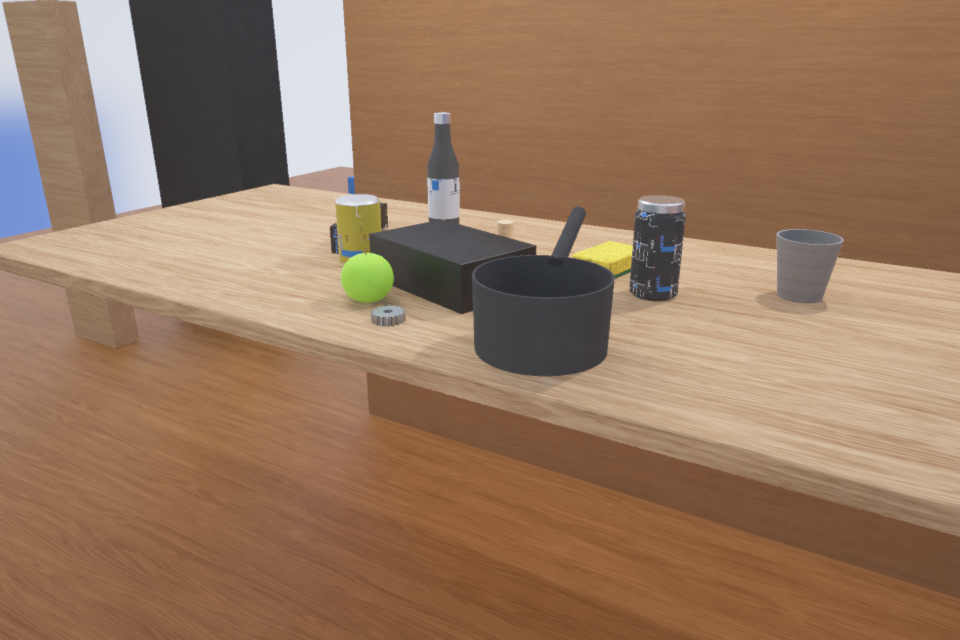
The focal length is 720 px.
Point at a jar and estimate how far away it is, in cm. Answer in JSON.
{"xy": [657, 247], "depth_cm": 101.8}
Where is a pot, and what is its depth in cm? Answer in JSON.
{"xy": [543, 321], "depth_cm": 79.2}
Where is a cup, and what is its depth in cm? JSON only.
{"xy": [805, 263], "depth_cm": 101.6}
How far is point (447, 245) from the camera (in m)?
1.065
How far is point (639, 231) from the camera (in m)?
1.028
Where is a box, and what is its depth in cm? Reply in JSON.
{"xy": [442, 259], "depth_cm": 100.4}
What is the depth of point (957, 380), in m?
0.808
